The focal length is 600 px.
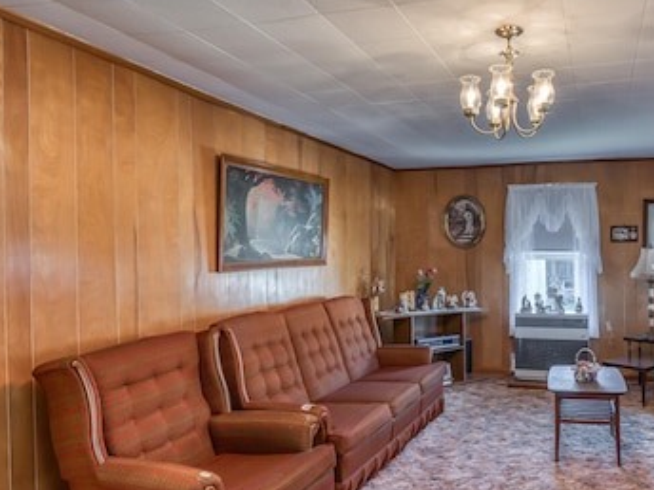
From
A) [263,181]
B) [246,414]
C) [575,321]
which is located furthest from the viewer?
[575,321]

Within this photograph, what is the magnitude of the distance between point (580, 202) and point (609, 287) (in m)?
1.04

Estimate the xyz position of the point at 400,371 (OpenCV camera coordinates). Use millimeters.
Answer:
(651, 1116, 5139)

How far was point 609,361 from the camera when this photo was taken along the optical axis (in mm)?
5702

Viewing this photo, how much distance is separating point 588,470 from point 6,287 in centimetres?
350

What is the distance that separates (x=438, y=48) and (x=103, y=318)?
2.22m

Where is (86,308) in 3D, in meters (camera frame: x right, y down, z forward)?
(-1.17, 0.33, 3.10)

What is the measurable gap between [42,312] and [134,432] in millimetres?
687

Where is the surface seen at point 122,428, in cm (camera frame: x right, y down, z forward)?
(-89, 82, 270)

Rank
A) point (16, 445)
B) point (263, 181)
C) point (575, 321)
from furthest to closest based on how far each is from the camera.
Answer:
point (575, 321)
point (263, 181)
point (16, 445)

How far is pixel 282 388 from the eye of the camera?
13.1 ft

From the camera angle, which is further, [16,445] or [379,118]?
[379,118]

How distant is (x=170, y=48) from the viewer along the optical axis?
10.6ft

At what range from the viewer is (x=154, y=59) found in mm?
3402

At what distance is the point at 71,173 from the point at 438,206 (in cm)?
503

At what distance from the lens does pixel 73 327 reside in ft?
9.89

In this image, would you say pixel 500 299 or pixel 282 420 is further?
pixel 500 299

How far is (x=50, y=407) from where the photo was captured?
8.58 ft

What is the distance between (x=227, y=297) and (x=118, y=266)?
1.04 meters

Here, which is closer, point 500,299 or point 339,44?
point 339,44

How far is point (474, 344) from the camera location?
713cm

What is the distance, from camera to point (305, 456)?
2893 millimetres

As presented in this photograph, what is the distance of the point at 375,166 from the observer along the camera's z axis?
7.04m
